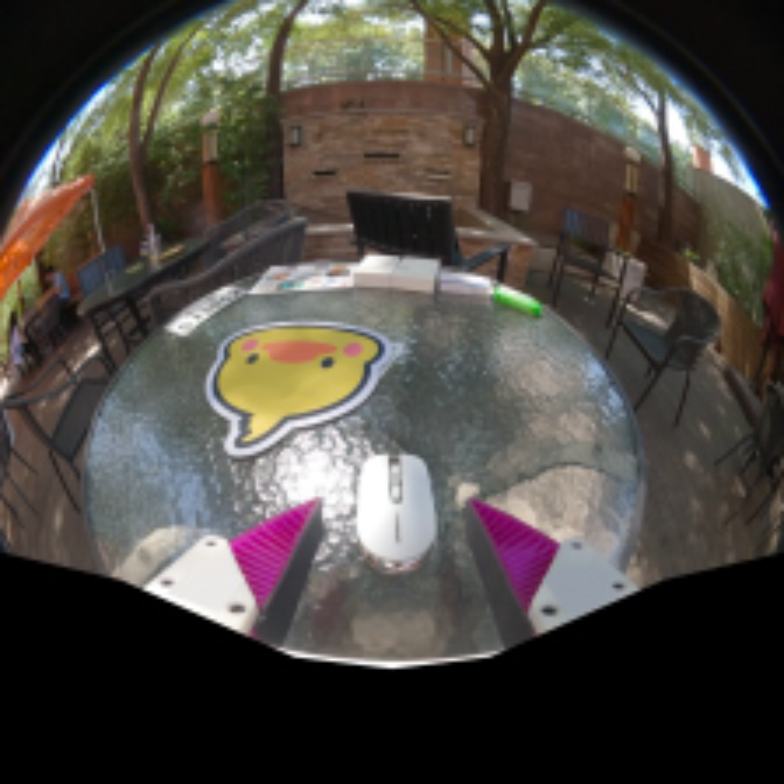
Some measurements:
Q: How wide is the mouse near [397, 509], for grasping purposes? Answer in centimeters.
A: Approximately 5.3 centimeters.
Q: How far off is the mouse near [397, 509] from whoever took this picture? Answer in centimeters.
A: The depth is 20.8 centimeters.
